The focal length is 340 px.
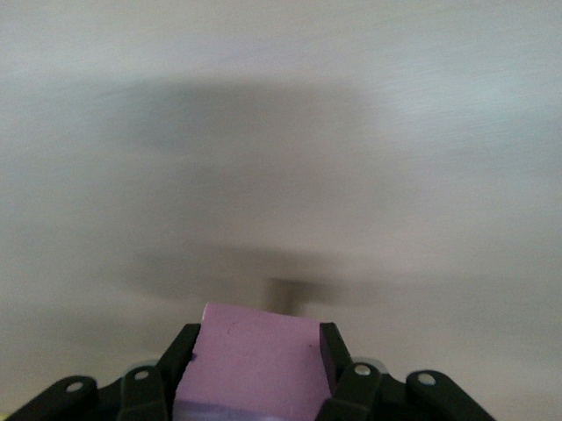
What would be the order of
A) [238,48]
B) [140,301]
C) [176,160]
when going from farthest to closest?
1. [140,301]
2. [176,160]
3. [238,48]

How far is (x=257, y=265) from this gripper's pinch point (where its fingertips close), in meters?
0.048

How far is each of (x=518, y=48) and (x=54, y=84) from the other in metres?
0.235

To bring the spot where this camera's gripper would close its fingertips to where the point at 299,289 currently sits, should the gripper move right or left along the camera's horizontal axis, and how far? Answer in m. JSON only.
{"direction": "right", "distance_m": 0.020}

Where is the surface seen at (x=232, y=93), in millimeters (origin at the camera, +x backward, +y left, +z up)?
(-175, 26, 61)

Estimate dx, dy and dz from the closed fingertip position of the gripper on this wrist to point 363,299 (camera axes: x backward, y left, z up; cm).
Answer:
(-3.7, -5.8, 0.8)

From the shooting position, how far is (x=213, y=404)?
117mm

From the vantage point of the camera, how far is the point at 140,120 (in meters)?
0.184

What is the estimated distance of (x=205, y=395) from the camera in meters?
0.119

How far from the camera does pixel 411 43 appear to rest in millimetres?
159

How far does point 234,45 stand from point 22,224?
0.173 m

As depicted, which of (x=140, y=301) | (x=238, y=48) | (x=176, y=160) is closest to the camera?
(x=238, y=48)

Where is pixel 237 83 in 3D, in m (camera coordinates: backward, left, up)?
(-0.173, 0.023, 0.066)

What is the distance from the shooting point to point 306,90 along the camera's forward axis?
6.70 inches

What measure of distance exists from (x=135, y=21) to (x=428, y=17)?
5.61 inches

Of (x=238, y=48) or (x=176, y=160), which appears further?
(x=176, y=160)

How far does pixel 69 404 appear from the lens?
3.77 inches

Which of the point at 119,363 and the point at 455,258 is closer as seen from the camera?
the point at 455,258

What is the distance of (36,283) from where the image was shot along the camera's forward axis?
225 millimetres

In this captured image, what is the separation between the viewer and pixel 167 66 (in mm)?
175

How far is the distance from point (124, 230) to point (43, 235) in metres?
0.056

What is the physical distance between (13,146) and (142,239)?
0.092m

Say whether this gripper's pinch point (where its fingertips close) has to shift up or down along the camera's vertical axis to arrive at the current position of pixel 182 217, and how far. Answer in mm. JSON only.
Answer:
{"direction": "up", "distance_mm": 56}

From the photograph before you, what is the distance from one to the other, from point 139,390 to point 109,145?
13.9 cm

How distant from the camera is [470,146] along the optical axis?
16.9 cm

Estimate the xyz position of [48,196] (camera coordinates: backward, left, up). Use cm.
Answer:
(-20.4, 14.2, 1.0)

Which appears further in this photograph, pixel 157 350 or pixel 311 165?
pixel 157 350
